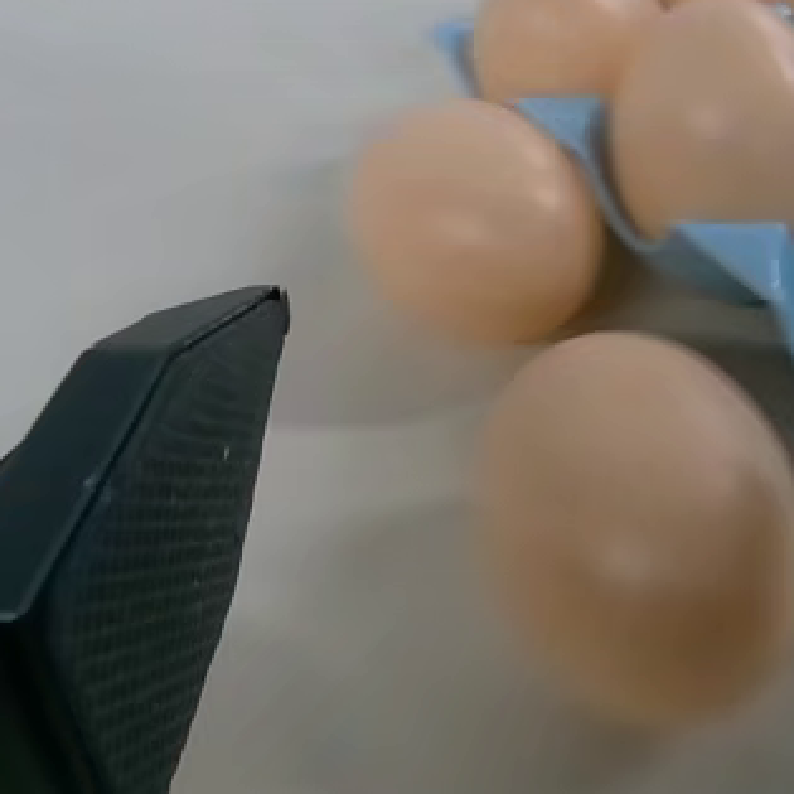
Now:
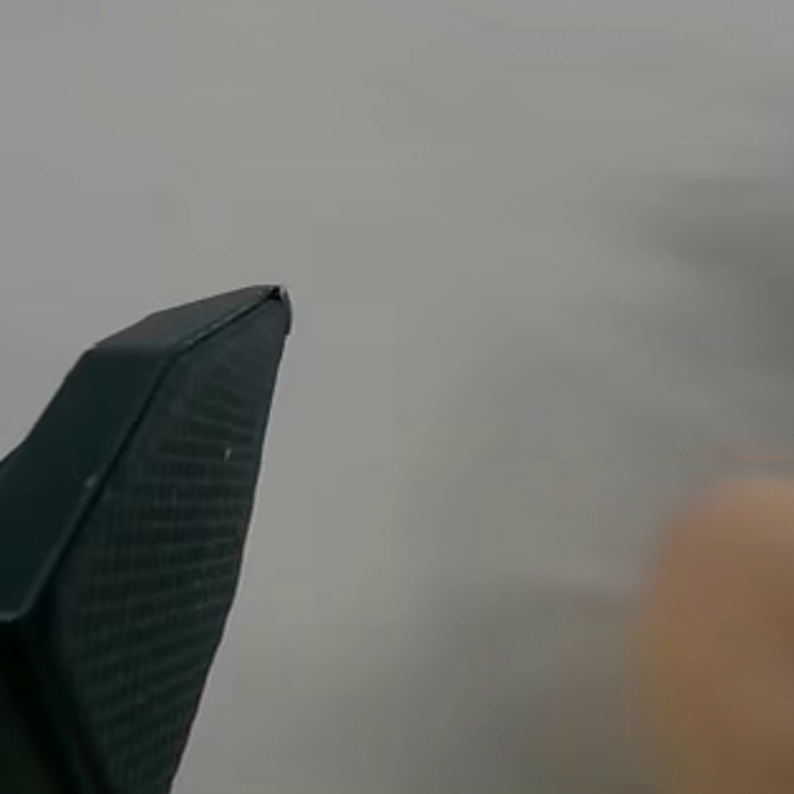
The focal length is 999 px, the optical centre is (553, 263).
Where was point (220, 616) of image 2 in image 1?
on the gripper
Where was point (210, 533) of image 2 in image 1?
on the gripper
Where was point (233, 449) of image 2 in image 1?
on the gripper
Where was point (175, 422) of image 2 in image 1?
on the gripper
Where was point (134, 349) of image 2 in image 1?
on the gripper
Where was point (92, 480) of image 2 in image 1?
on the gripper
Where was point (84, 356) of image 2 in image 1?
on the gripper
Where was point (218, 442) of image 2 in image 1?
on the gripper
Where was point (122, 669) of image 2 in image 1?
on the gripper
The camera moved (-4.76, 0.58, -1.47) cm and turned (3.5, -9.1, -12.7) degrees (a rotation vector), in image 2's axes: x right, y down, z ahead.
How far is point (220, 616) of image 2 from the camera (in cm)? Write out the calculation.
Same point in image 1: it moves with the camera, so can't triangulate
Depth by eye ≈ 8.4 cm
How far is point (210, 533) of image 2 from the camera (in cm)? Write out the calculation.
Same point in image 1: it moves with the camera, so can't triangulate
Depth by eye ≈ 8.0 cm
